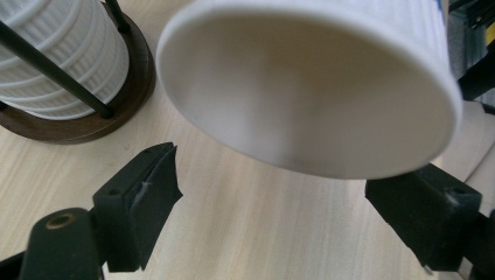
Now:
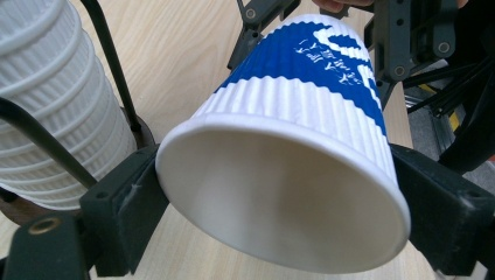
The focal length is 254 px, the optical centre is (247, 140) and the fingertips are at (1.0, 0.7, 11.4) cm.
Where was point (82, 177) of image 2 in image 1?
[81, 95]
